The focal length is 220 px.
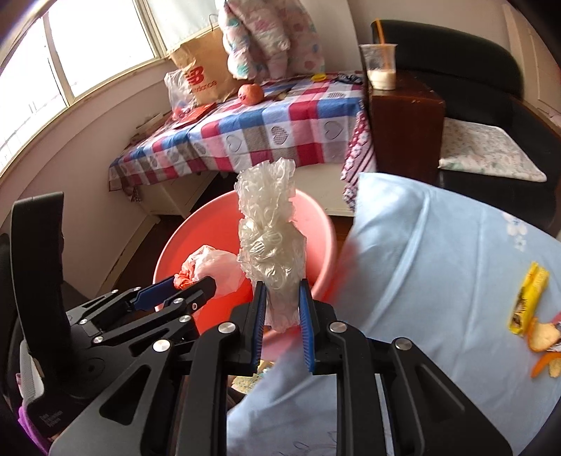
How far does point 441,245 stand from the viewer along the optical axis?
0.648 feet

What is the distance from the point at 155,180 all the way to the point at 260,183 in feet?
3.225

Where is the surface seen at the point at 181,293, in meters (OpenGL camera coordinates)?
(-0.073, -0.045, -0.141)

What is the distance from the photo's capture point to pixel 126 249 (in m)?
1.113

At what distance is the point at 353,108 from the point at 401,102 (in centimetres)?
12.2

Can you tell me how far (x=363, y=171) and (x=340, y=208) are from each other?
9.15 inches

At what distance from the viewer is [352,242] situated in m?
0.232

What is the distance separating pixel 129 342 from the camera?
7.6 centimetres

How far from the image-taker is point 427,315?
16.0cm

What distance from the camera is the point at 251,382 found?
1.654ft

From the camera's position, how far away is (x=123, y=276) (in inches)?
41.56

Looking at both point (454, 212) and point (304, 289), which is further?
point (454, 212)

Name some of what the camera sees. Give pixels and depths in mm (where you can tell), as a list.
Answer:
- black armchair [491,88]
- bag [210,263]: 178 mm
- table [438,253]: 194 mm
- yellow wrapper [529,298]

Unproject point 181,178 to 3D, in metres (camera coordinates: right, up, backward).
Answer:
(-0.528, 0.278, -1.034)

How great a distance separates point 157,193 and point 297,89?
0.851m

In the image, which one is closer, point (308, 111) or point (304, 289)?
point (304, 289)

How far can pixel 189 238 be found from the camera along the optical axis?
30.1 cm

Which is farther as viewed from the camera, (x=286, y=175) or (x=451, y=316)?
(x=451, y=316)
